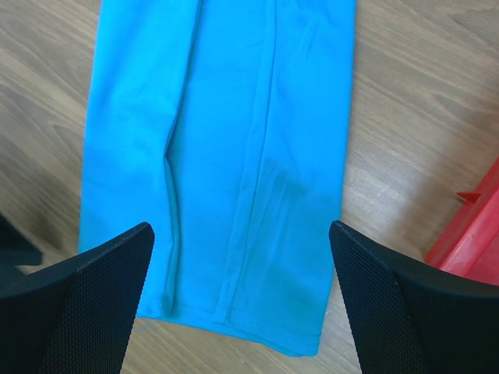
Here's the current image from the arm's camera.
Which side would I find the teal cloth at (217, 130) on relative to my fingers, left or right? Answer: left
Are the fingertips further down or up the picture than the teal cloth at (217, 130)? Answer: down
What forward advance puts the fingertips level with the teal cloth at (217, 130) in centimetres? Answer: 13.7 cm
